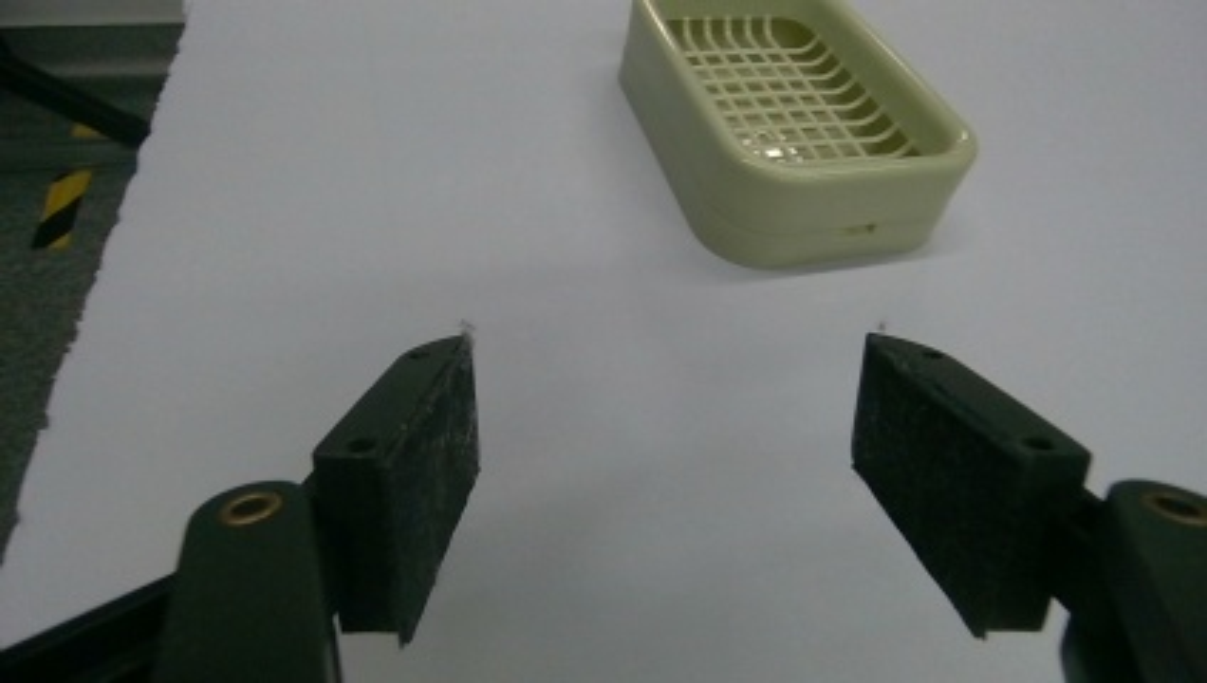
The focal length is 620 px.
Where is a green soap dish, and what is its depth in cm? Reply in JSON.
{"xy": [824, 177], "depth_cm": 16.9}
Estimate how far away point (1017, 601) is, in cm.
7.1
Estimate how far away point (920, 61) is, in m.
0.28
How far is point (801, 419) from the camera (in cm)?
15.8
